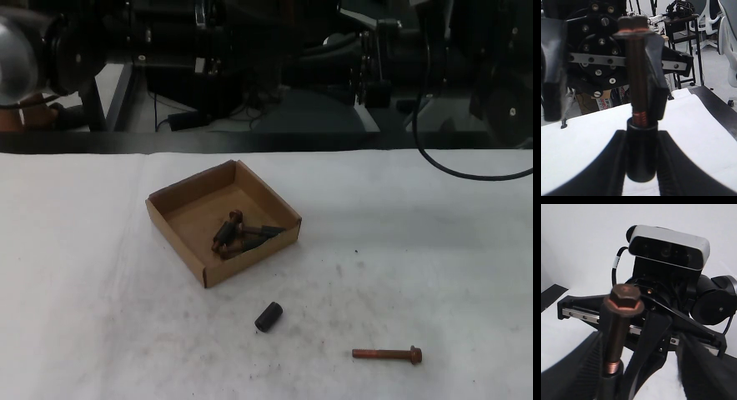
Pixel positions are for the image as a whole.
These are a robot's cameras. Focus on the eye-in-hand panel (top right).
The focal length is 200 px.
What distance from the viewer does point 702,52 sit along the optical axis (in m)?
3.604

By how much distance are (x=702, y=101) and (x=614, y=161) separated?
2.129 feet

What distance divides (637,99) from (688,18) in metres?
2.012

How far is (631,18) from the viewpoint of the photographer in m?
0.093

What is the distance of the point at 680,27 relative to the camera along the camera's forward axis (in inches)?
81.18

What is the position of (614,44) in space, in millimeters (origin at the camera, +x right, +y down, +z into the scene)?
(-20, -43, 161)

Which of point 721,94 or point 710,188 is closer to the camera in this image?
point 710,188

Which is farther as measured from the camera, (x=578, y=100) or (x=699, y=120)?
(x=578, y=100)

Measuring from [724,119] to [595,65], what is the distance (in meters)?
0.504

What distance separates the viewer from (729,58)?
1.461 metres

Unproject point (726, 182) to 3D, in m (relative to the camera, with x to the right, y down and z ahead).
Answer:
(0.171, 0.165, 0.400)

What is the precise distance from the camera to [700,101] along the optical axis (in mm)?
681

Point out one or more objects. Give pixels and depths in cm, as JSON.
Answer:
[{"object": "black sleeve", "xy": [642, 150], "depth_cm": 10.6}, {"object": "copper bolt", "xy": [636, 70], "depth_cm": 9.8}]

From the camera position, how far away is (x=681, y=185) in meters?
0.067

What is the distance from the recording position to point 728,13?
131.2 cm

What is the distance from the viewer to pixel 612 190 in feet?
0.210
